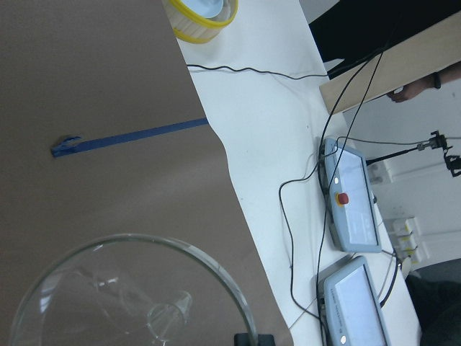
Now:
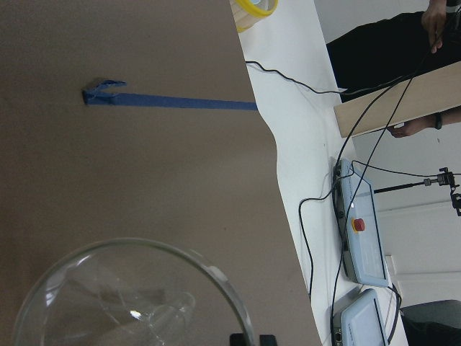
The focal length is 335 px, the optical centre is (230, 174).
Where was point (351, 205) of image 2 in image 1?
[334, 181]
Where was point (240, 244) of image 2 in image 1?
[193, 237]
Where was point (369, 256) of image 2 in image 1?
[358, 225]
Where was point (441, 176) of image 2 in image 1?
[432, 140]
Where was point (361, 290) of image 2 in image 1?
[352, 257]
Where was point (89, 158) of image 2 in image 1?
[59, 194]
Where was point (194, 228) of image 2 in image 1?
[148, 230]
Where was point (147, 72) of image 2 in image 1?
[100, 120]
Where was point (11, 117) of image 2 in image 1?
[1, 179]
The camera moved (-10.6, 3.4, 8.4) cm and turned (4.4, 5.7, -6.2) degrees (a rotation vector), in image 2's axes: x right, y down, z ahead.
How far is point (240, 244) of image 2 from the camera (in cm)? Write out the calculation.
Same point in image 1: (193, 237)
Lens distortion: small
Without the rotation = (193, 237) rotated by (-4.4, -5.7, 6.2) degrees = (150, 259)
Shift in x = 150 - 240 = -90 px
Pixels from centre = 150 - 230 = -80 px
Depth = (focal length * move right - pixels from centre * move ahead) / shift = (335 * (-10.6) - (-80) * 8.4) / (-90) = (-3551 - (-672)) / (-90) = -2879 / (-90) = 32.0 cm
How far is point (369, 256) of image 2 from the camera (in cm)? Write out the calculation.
Same point in image 1: (358, 225)
Lens distortion: small
Without the rotation = (358, 225) rotated by (-4.4, -5.7, 6.2) degrees = (315, 261)
Shift in x = 315 - 369 = -54 px
Pixels from centre = 315 - 230 = 85 px
Depth = (focal length * move right - pixels from centre * move ahead) / shift = (335 * (-10.6) - 85 * 8.4) / (-54) = (-3551 - 714) / (-54) = -4265 / (-54) = 79.0 cm
